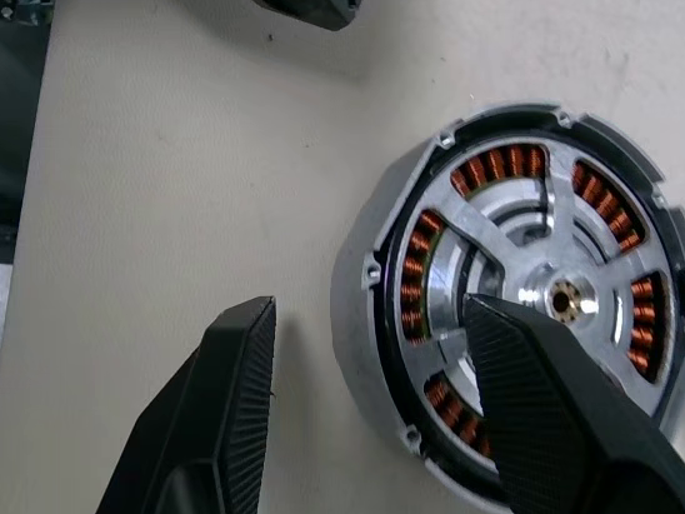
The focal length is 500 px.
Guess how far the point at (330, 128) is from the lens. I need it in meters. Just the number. 0.126
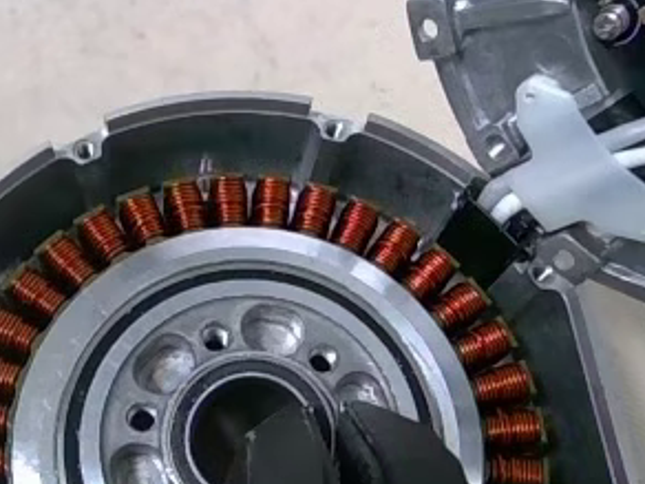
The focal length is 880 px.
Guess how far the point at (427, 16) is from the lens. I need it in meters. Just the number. 0.111
